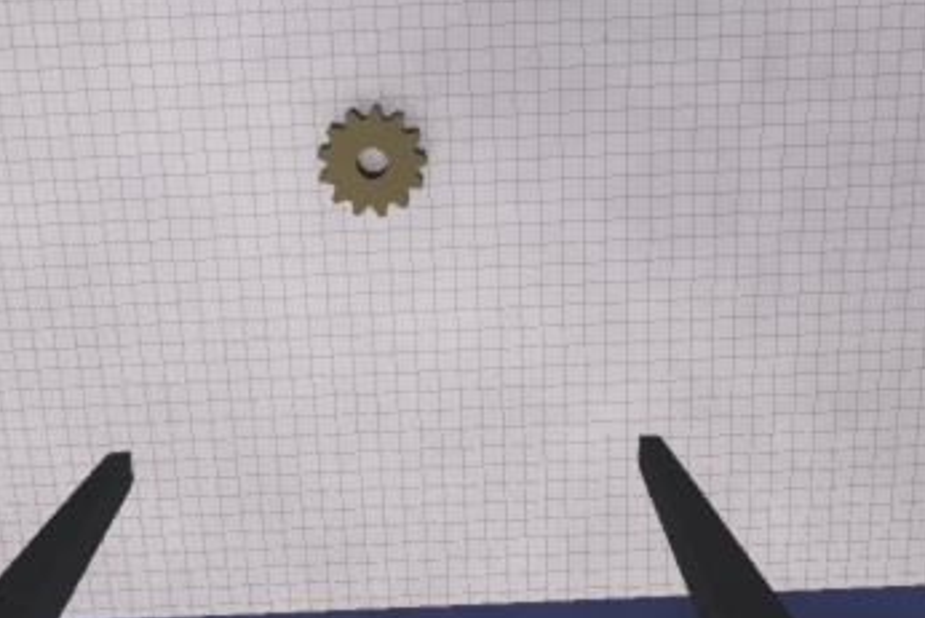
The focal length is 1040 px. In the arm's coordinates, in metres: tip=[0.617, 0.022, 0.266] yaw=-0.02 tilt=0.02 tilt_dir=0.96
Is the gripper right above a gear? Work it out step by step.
Gear: pixel (362, 180)
Spot straight below the gripper: (404, 171)
Error right in the picture ≈ -0.016 m
Error up in the picture ≈ -0.003 m
Picture right, in the arm's axes = (cos(yaw), sin(yaw)) = (cos(-0.02), sin(-0.02)) = (1.000, -0.020)
Picture up, in the arm's axes = (-sin(yaw), cos(yaw)) = (0.020, 1.000)
Move = error right × picture right + error up × picture up = -0.016 × (1.000, -0.020) + (-0.003) × (0.020, 1.000) = (-0.016, -0.003) m
Goal = tip + move = (0.617, 0.022) + (-0.016, -0.003) = (0.601, 0.019) m
Length of the move = √((-0.016)² + (-0.003)²) = 0.016 m
Lined up (within 0.02 m)? 0.016 < 0.02, so yes
